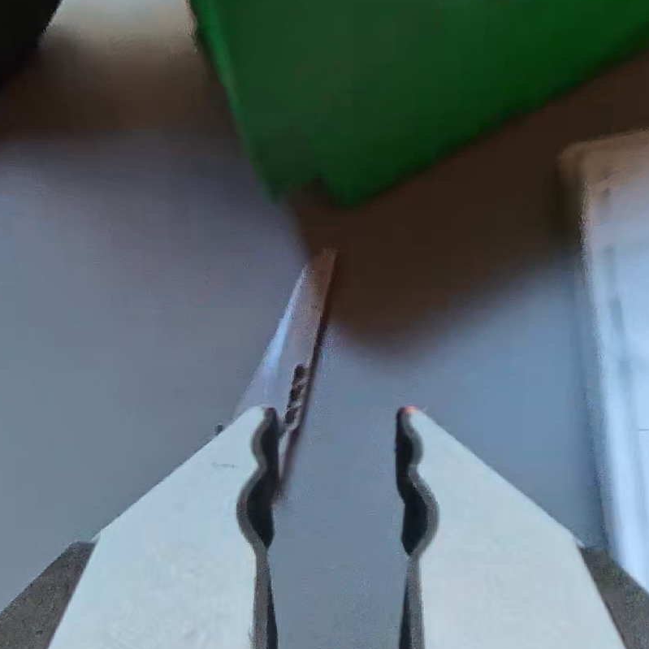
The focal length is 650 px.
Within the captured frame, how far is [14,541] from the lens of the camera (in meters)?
0.231

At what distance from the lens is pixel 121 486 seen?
228mm

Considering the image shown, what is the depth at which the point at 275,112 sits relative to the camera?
0.663 feet

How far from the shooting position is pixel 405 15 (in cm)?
19.3

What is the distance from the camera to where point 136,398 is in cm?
24.5

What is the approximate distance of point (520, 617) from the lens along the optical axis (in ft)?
0.248

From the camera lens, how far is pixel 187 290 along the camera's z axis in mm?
261

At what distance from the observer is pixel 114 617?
0.076 meters
